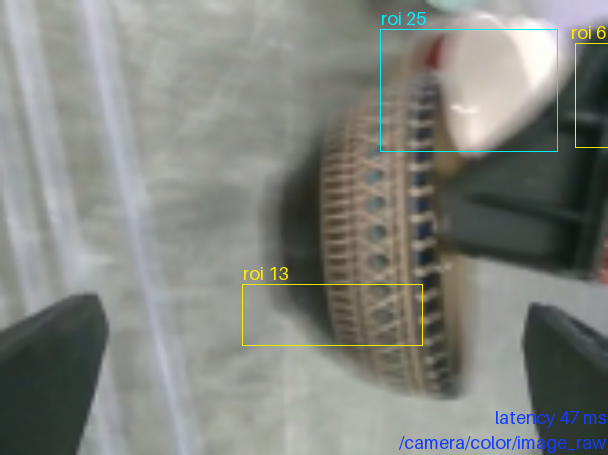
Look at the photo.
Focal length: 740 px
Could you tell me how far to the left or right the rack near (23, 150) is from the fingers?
Left 148 mm.
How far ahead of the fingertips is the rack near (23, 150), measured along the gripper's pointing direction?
About 168 mm.
